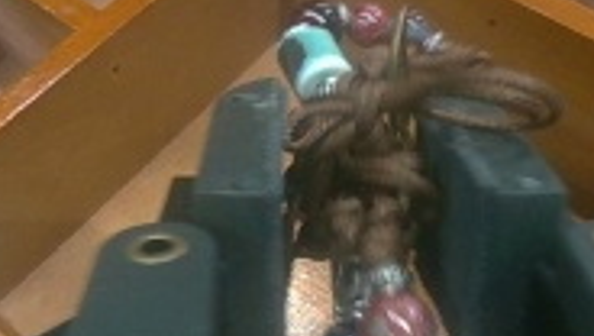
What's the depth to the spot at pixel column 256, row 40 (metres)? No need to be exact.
0.20 metres
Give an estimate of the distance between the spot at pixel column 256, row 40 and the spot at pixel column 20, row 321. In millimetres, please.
97 millimetres
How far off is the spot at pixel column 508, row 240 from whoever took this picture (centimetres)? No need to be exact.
8 centimetres
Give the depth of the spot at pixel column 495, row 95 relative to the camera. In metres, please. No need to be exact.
0.10 metres
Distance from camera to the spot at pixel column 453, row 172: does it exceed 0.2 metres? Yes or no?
No
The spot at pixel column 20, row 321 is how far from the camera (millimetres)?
171 millimetres
